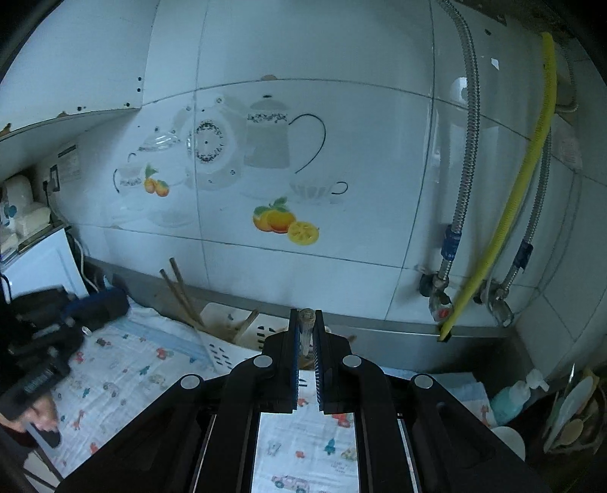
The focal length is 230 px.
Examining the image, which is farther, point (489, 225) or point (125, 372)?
point (125, 372)

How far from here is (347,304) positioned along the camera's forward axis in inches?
15.15

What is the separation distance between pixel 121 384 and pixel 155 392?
0.287 feet

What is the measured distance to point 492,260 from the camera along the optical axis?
0.853 ft

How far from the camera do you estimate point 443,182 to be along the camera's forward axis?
0.262 metres

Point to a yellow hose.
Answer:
(508, 212)

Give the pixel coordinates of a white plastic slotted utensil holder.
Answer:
[243,338]

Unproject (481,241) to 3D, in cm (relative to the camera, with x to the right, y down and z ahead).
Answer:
(27.7, -2.6, 28.2)

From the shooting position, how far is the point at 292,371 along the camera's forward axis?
74 mm

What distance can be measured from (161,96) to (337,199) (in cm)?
33.6

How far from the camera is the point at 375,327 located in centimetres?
37.4

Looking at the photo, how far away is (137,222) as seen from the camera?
15.26 inches

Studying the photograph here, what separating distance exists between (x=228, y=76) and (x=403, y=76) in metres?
0.234

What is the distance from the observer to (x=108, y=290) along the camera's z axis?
127 millimetres

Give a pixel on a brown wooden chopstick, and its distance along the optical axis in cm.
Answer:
(306,324), 11.2 cm

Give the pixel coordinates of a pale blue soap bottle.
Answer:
[512, 396]

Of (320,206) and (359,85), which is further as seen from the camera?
(320,206)

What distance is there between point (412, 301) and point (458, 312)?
91mm

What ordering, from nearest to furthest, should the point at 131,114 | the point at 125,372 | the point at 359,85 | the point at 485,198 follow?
1. the point at 359,85
2. the point at 485,198
3. the point at 131,114
4. the point at 125,372

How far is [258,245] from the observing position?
1.185 feet

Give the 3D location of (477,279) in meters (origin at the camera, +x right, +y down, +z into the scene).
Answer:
(0.274, 0.034, 0.289)
